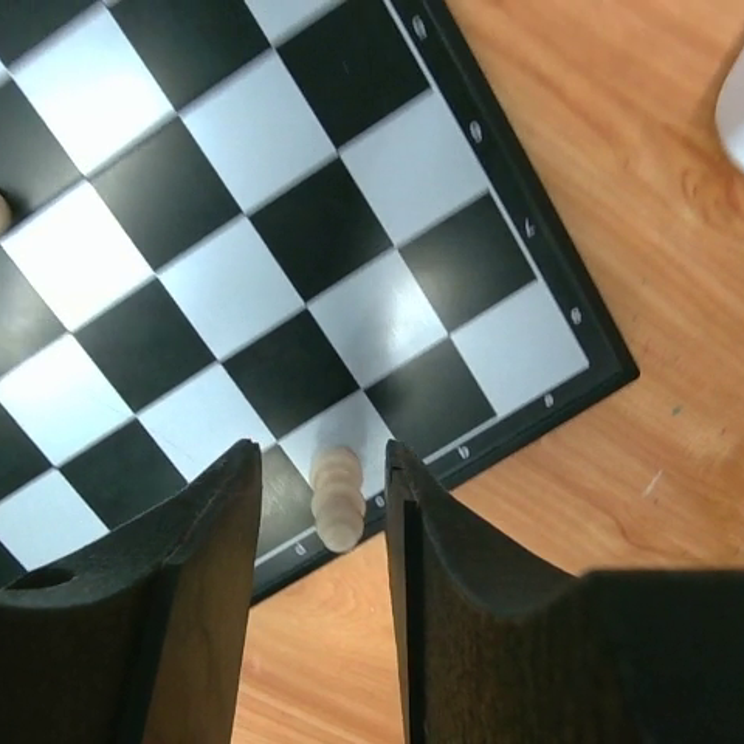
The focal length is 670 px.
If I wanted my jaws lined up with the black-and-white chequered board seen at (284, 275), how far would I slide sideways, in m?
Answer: left by 0.013 m
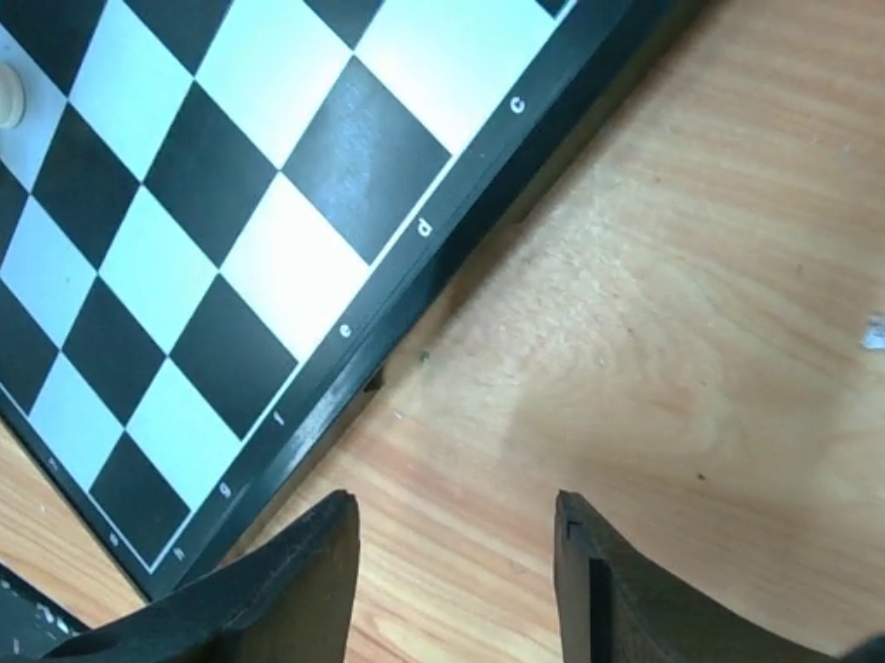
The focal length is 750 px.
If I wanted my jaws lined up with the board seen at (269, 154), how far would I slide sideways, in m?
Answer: left by 0.044 m
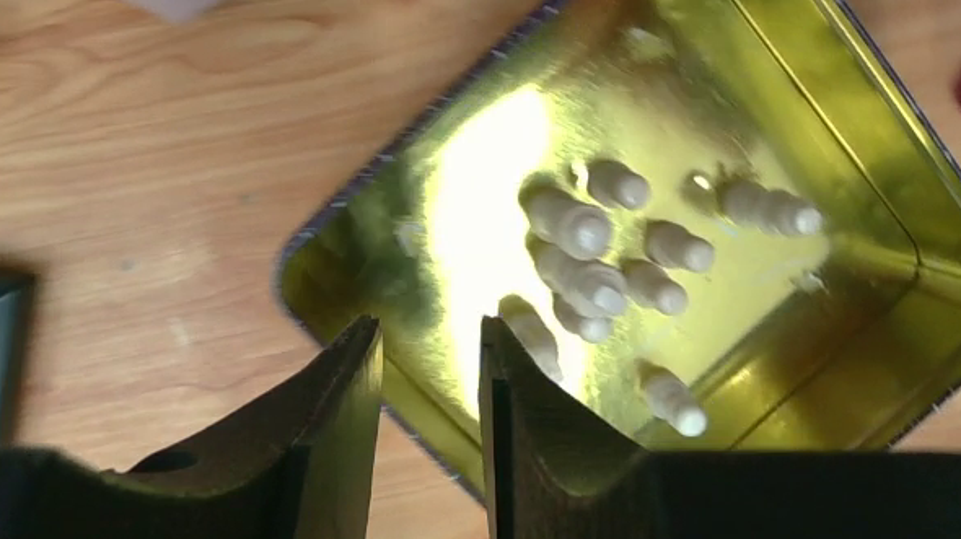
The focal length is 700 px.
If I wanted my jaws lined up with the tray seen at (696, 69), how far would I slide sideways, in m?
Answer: right by 0.087 m
